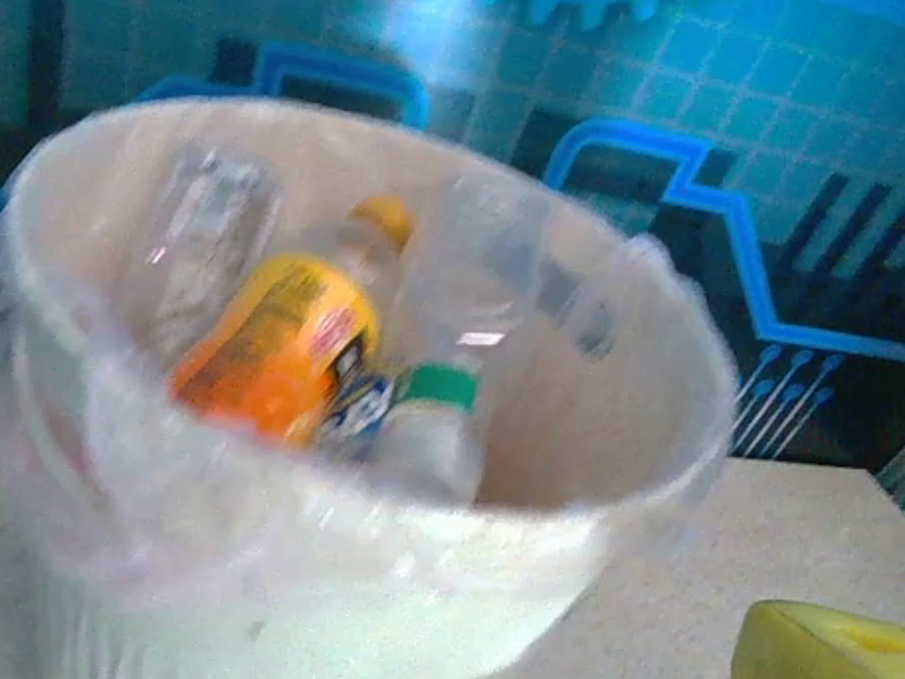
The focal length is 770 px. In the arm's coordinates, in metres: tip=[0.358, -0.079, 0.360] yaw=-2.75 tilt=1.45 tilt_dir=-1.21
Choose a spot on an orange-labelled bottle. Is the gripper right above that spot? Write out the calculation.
Orange-labelled bottle: at (286, 347)
Spot straight below the gripper: below the picture
Offset right in the picture: about -0.004 m
Offset up in the picture: about 0.171 m
Picture right, in the arm's axes = (cos(yaw), sin(yaw)) = (cos(-2.75), sin(-2.75)) = (-0.924, -0.382)
Picture up, in the arm's axes = (-sin(yaw), cos(yaw)) = (0.382, -0.924)
Move = offset right * picture right + offset up * picture up = -0.004 * (-0.924, -0.382) + 0.171 * (0.382, -0.924) = (0.069, -0.156) m
Target = tip + move = (0.358, -0.079) + (0.069, -0.156) = (0.427, -0.235) m
Distance to move = sqrt(0.069^2 + (-0.156)^2) = 0.171 m
Lined up (within 0.02 m)? 0.171 >= 0.02, so no
